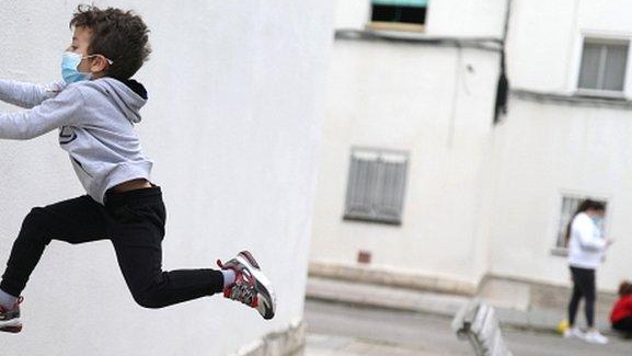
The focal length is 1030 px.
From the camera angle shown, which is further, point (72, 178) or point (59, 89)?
point (72, 178)

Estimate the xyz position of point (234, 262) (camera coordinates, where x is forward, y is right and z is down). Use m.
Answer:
(3.84, -0.30, 0.32)

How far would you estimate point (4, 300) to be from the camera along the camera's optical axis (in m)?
3.37

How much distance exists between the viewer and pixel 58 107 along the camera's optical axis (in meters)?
3.15

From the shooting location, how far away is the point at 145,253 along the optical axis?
3.42 m

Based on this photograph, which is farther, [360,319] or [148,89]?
[360,319]

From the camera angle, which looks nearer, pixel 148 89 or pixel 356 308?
pixel 148 89

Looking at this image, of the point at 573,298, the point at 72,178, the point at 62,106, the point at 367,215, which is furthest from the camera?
the point at 367,215

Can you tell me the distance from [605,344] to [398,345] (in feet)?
11.5

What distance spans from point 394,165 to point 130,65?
46.4 feet

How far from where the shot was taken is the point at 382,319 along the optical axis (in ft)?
45.7

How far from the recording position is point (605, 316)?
16.5 metres

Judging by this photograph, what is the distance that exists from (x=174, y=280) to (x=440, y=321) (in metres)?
11.1

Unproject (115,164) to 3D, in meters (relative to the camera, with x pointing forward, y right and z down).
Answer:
(3.34, -0.65, -0.04)

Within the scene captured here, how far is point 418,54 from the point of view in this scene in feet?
56.6

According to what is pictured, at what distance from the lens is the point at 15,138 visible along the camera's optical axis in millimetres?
3099

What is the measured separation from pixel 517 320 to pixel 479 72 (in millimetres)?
4342

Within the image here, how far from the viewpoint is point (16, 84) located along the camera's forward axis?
11.1ft

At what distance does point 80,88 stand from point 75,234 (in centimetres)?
54

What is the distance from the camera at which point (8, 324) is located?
11.0 ft

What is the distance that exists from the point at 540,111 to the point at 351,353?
11.4 metres

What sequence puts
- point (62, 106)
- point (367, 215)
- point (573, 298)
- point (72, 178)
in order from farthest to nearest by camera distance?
1. point (367, 215)
2. point (573, 298)
3. point (72, 178)
4. point (62, 106)

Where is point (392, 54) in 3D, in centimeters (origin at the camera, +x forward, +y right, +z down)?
(1738, 128, -206)
